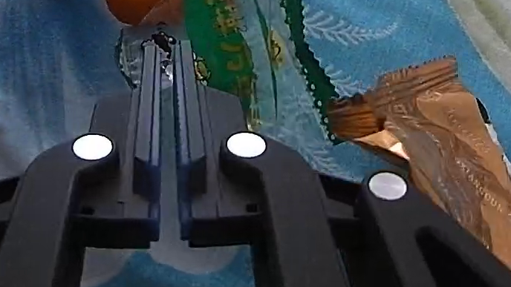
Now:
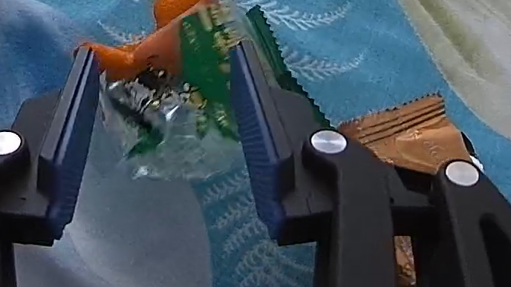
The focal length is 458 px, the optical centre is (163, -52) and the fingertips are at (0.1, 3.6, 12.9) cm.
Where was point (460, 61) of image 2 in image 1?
[493, 35]
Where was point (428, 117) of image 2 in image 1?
[445, 79]
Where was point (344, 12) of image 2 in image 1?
out of view
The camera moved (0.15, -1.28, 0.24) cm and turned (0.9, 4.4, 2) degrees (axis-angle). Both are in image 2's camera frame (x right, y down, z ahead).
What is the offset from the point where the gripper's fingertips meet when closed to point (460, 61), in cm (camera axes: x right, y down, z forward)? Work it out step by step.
In image 1: (493, 35)
Lens distortion: too large to triangulate
Estimated depth ≈ 15.2 cm
Right of the camera ≈ 12.0 cm
Down from the camera ≈ 4.6 cm
From the fingertips = (right, down, depth) - fingertips = (12.0, 4.6, 15.2) - (0.1, 3.6, 12.9) = (11.9, 1.0, 2.3) cm
Between the fingers? no
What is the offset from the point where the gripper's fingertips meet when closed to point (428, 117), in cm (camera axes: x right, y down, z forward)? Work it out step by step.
In image 1: (445, 79)
Lens distortion: too large to triangulate
Estimated depth ≈ 13.2 cm
Right of the camera ≈ 9.2 cm
Down from the camera ≈ 5.9 cm
From the fingertips = (right, down, depth) - fingertips = (9.2, 5.9, 13.2) - (0.1, 3.6, 12.9) = (9.1, 2.3, 0.3) cm
Between the fingers? no
